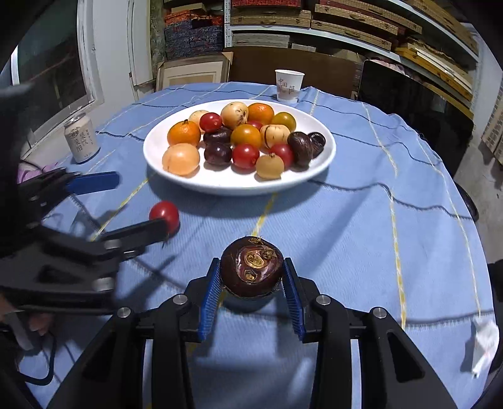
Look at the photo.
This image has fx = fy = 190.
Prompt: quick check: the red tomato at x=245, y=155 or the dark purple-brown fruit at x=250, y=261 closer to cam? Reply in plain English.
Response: The dark purple-brown fruit is in front.

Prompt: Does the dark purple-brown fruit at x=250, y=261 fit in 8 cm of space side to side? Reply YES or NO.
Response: YES

